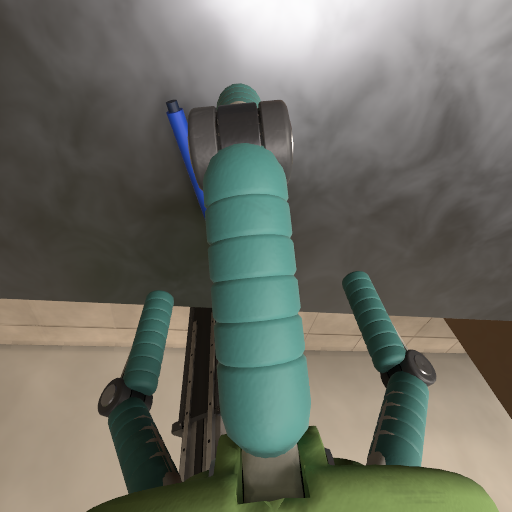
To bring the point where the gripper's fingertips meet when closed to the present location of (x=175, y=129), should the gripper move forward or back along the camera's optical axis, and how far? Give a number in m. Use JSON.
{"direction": "forward", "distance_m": 0.075}

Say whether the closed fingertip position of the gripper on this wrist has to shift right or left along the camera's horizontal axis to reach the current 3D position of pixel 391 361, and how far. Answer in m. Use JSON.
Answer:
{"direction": "right", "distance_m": 0.054}

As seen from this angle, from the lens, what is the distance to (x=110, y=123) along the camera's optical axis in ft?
0.697

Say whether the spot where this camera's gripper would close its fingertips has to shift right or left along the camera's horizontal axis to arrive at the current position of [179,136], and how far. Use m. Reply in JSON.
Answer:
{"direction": "left", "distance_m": 0.054}

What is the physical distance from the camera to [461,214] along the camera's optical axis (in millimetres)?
296

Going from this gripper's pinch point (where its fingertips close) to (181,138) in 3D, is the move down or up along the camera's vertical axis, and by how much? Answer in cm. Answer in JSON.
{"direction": "up", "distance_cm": 7.9}

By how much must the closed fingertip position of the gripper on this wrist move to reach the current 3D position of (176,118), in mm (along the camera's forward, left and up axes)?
(70, 54, 90)

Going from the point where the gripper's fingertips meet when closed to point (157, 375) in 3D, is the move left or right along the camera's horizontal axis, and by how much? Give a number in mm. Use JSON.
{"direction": "left", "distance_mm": 39}

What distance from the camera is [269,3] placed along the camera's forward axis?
0.176 m

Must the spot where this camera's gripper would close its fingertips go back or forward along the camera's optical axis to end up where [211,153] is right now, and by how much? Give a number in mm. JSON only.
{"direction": "back", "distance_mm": 88}

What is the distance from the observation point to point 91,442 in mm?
1475

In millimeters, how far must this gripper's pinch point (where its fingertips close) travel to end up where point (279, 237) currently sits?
90

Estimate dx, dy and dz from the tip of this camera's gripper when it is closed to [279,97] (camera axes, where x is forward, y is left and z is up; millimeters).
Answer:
(78, -18, 108)

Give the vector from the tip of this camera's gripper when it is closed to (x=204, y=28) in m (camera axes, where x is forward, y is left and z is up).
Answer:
(0.048, 0.030, 0.135)

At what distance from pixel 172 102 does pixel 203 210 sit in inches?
3.39

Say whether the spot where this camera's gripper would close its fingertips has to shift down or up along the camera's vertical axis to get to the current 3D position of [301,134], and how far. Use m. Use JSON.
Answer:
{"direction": "up", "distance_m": 0.089}

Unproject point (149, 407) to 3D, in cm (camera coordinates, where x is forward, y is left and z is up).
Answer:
(11.8, 4.3, -6.1)

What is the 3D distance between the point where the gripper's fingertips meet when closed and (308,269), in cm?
20.8
